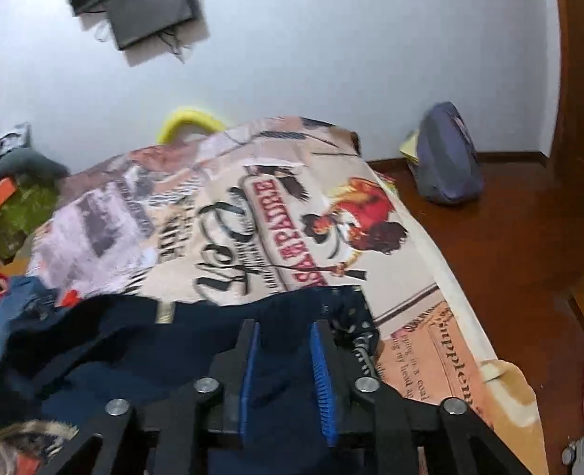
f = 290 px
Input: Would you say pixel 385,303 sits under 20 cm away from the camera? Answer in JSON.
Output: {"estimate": false}
